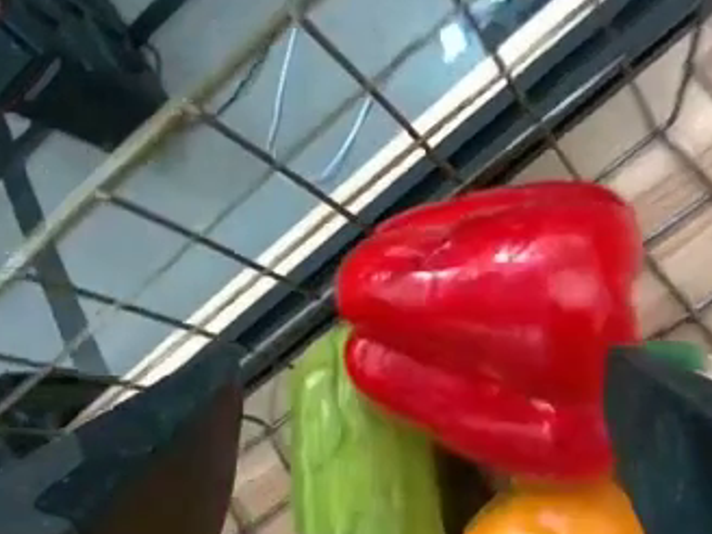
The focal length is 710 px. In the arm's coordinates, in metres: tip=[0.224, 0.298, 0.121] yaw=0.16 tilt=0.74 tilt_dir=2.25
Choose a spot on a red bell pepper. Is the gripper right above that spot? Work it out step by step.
Red bell pepper: at (498, 320)
Where the gripper would land: (509, 396)
Error right in the picture: about 0.001 m
Error up in the picture: about 0.015 m
Picture right, in the arm's axes = (cos(yaw), sin(yaw)) = (cos(0.16), sin(0.16)) = (0.987, 0.159)
Picture up, in the arm's axes = (-sin(yaw), cos(yaw)) = (-0.159, 0.987)
Move = error right * picture right + error up * picture up = 0.001 * (0.987, 0.159) + 0.015 * (-0.159, 0.987) = (-0.001, 0.015) m
Target = tip + move = (0.224, 0.298) + (-0.001, 0.015) = (0.223, 0.313) m
Length of the move = sqrt((-0.001)^2 + 0.015^2) = 0.015 m
Lined up (within 0.02 m)? 0.015 < 0.02, so yes
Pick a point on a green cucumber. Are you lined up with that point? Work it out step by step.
Green cucumber: at (361, 493)
Where the gripper would land: (509, 396)
Error right in the picture: about -0.047 m
Error up in the picture: about -0.023 m
Picture right, in the arm's axes = (cos(yaw), sin(yaw)) = (cos(0.16), sin(0.16)) = (0.987, 0.159)
Picture up, in the arm's axes = (-sin(yaw), cos(yaw)) = (-0.159, 0.987)
Move = error right * picture right + error up * picture up = -0.047 * (0.987, 0.159) + (-0.023) * (-0.159, 0.987) = (-0.043, -0.030) m
Target = tip + move = (0.224, 0.298) + (-0.043, -0.030) = (0.181, 0.268) m
Length of the move = sqrt((-0.043)^2 + (-0.030)^2) = 0.052 m
Lined up (within 0.02 m)? 0.052 >= 0.02, so no
